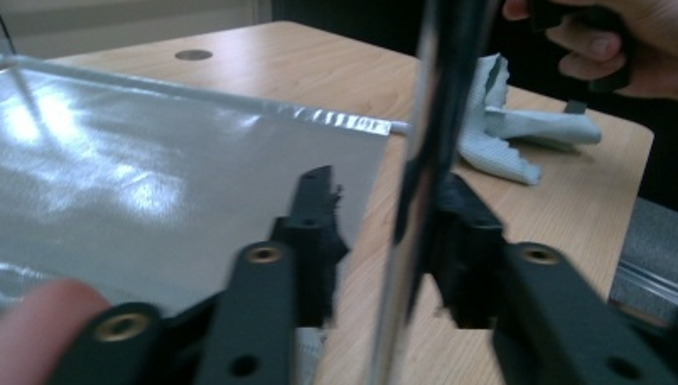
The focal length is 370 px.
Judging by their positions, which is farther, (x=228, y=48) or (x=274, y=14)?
(x=274, y=14)

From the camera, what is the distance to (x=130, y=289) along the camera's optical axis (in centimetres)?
18.9

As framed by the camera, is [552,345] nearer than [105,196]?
Yes

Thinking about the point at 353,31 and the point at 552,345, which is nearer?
the point at 552,345

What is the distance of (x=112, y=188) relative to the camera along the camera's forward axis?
25.3cm

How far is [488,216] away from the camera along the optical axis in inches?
3.08

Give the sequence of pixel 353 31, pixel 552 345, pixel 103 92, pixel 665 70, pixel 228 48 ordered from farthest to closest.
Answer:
pixel 353 31, pixel 228 48, pixel 103 92, pixel 665 70, pixel 552 345

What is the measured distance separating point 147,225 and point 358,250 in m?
0.13

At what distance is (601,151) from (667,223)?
1165 millimetres

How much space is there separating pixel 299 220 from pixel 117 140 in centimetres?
28.7

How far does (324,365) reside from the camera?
16.4 centimetres

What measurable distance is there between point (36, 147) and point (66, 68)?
169 millimetres

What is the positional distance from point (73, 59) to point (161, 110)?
0.658 feet

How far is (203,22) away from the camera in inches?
66.17

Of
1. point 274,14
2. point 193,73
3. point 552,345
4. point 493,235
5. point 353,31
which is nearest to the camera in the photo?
point 552,345

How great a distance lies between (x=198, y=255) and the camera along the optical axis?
0.21 m

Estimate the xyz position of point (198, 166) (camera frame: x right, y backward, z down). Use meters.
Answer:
(-0.108, -0.282, -0.020)

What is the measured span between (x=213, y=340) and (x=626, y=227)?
30.6cm

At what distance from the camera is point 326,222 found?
0.08 m

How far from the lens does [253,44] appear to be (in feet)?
1.81

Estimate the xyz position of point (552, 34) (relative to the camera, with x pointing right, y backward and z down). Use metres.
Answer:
(0.154, -0.262, -0.114)

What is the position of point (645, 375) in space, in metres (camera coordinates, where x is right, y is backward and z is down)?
(0.038, -0.045, 0.023)

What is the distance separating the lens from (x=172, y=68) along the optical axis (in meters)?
0.45
